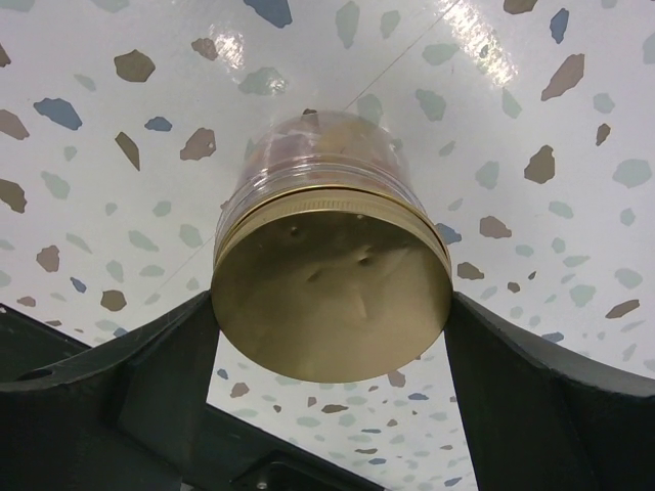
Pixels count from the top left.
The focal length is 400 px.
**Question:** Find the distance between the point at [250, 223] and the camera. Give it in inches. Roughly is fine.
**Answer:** 5 in

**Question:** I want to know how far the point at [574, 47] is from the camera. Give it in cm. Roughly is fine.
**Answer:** 16 cm

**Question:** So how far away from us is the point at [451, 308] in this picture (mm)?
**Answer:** 138 mm

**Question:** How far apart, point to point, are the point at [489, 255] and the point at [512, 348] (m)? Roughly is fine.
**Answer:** 0.14 m

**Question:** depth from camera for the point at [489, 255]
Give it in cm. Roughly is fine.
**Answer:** 22 cm

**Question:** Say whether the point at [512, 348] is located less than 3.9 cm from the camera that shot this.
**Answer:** No

